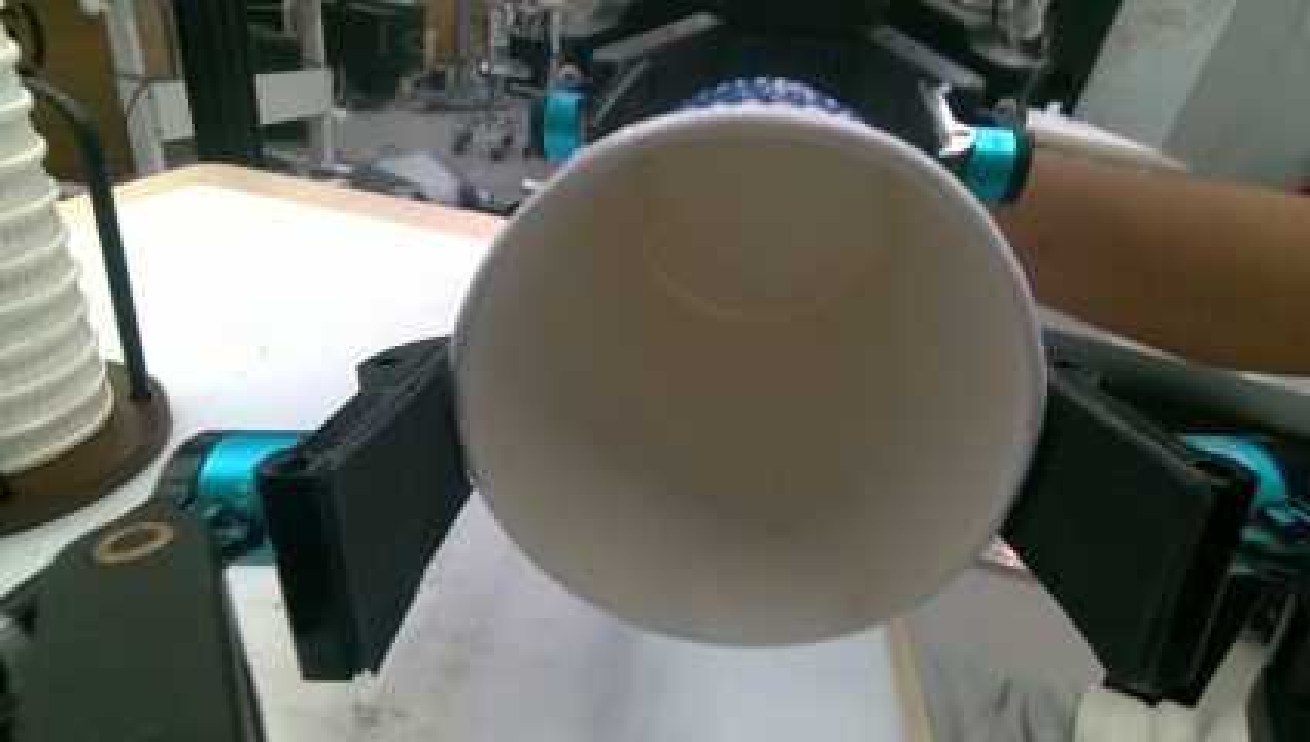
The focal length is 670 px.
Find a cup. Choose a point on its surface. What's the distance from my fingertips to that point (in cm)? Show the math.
Where the fingertips would meet: pixel (712, 414), depth ≈ 11.4 cm
Cup: pixel (743, 372), depth ≈ 13.9 cm
Forward = object depth - fingertip depth = 13.9 - 11.4 = 2.5 cm
Right of the fingertips ≈ 0.9 cm
Down from the fingertips ≈ -0.7 cm
Straight-line distance = √(forward² + right² + down²) = √(2.5² + 0.9² + (-0.7)²) = 2.7 cm
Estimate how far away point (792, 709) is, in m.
0.21
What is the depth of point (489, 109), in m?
3.42
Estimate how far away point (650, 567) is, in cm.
10.4
